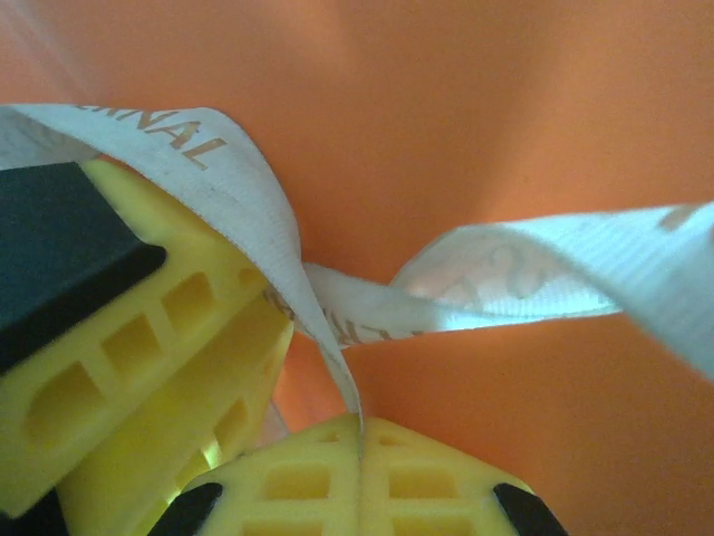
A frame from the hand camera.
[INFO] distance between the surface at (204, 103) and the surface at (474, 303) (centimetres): 7.2
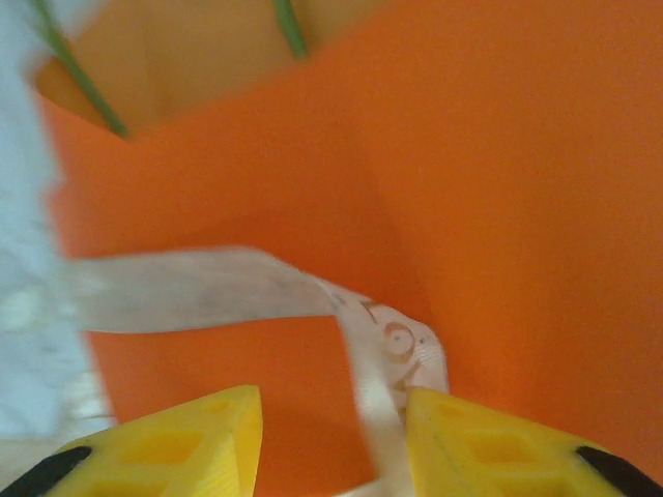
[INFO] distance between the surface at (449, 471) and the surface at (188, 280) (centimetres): 9.0
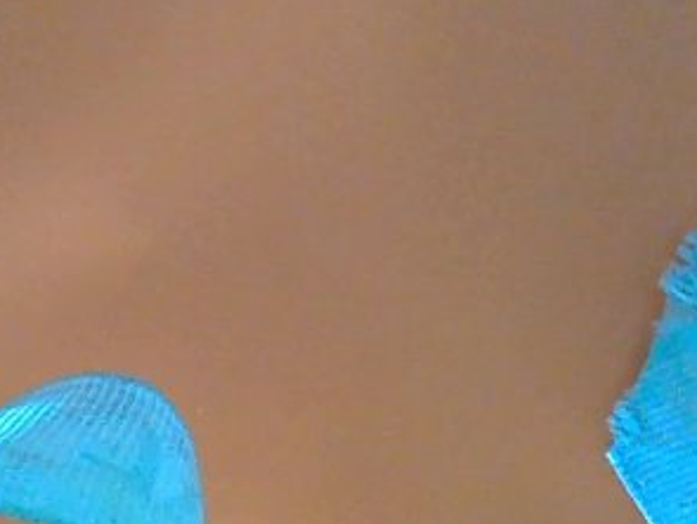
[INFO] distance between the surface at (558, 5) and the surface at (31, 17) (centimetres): 7.9
